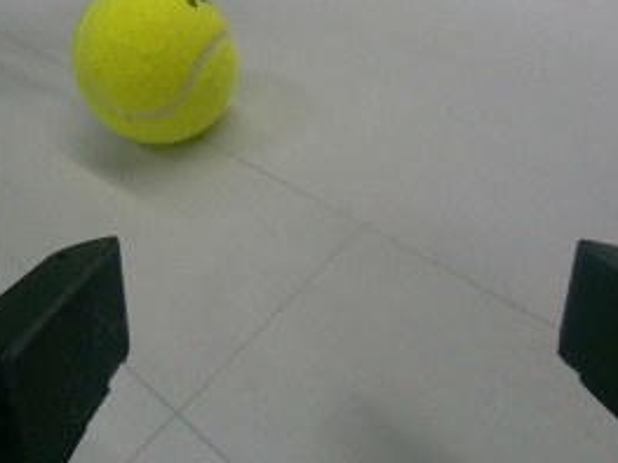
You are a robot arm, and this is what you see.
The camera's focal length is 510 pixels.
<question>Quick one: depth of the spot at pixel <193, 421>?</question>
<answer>Roughly 14.6 cm</answer>
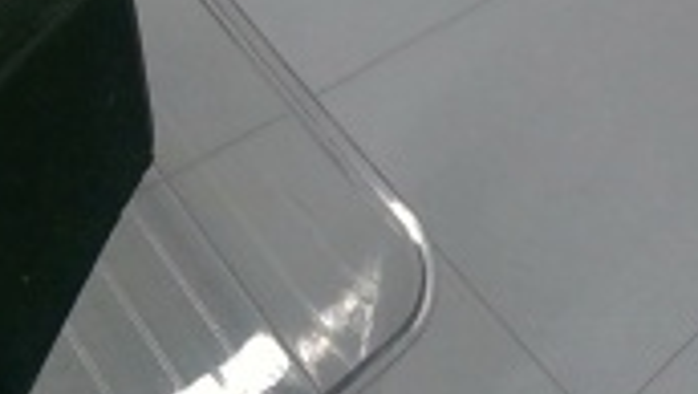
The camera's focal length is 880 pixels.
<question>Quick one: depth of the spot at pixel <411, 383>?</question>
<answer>Roughly 16.8 cm</answer>
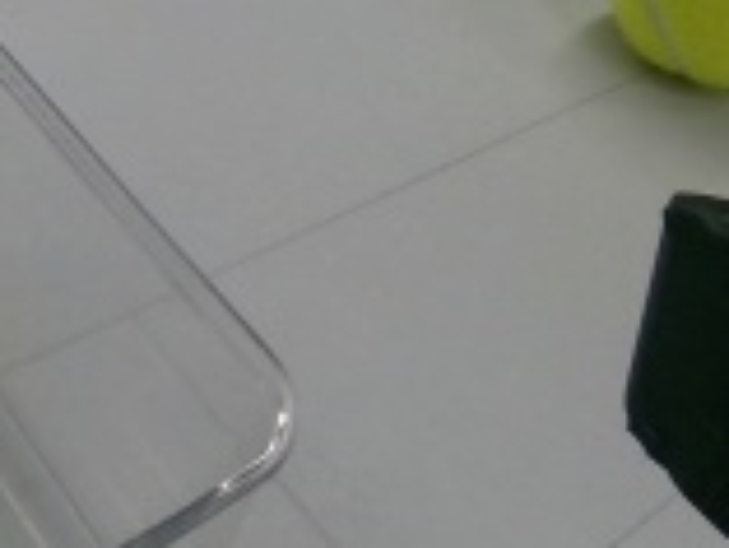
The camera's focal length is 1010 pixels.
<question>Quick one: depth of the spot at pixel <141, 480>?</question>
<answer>Roughly 17.5 cm</answer>
